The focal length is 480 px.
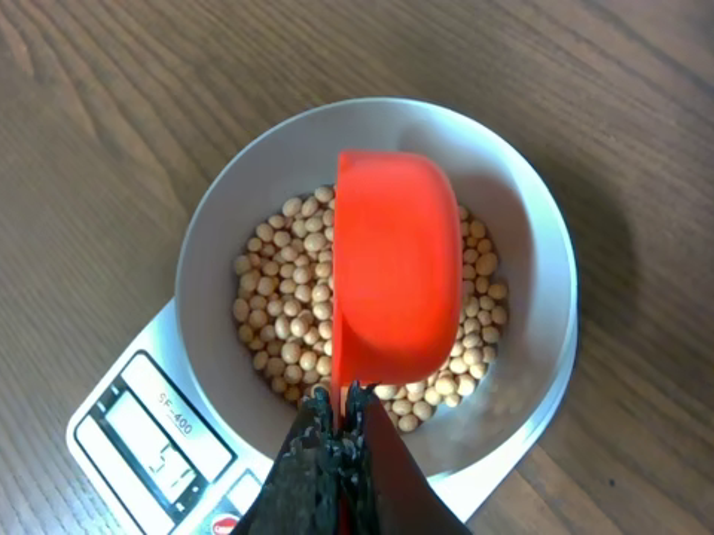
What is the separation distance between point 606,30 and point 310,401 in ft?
0.814

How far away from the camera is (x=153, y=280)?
247 mm

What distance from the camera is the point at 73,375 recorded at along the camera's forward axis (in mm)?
240

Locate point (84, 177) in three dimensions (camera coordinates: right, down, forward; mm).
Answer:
(-159, -52, 270)

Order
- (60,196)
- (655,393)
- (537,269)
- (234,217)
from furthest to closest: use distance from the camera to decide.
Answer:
1. (60,196)
2. (655,393)
3. (234,217)
4. (537,269)

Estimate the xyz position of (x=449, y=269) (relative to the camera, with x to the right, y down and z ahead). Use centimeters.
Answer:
(2.1, 0.0, 11.0)

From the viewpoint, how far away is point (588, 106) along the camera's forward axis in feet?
0.776

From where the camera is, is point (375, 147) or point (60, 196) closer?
point (375, 147)

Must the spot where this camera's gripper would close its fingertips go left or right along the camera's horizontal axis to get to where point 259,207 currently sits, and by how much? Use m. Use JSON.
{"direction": "left", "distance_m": 0.030}

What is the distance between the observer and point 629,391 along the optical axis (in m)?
0.203

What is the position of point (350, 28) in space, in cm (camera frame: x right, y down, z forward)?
(-0.4, -13.3, 26.8)

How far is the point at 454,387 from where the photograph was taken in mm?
166

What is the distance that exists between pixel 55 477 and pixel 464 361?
0.682 ft

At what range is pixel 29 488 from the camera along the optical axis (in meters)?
0.229

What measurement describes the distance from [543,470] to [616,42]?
204 millimetres

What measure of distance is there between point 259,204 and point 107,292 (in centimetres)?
12.7

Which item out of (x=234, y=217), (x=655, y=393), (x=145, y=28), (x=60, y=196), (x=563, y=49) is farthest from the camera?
(x=145, y=28)

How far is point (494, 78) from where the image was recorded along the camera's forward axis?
0.247 m

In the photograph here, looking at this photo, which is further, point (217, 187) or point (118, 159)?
point (118, 159)

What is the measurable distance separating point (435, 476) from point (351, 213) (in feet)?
0.234

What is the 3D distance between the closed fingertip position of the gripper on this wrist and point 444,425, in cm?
7.4

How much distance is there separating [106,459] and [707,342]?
26.2 centimetres

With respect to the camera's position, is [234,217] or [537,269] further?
[234,217]

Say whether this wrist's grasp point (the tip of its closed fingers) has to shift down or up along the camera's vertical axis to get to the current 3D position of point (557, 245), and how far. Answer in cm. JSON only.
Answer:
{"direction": "up", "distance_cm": 4.0}

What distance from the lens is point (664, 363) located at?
0.204m

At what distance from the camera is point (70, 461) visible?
0.230 meters

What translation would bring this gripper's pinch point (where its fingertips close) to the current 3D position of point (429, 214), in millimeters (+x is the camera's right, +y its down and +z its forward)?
(23, -46, 17)
